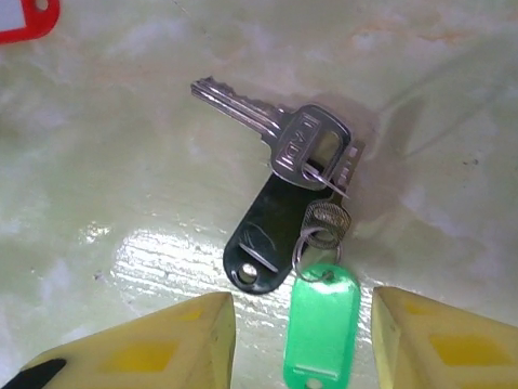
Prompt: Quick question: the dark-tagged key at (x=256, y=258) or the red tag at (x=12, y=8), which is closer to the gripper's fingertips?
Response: the dark-tagged key

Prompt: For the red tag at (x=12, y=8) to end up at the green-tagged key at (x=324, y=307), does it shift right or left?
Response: right

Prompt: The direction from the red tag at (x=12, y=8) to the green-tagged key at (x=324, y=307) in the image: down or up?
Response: down

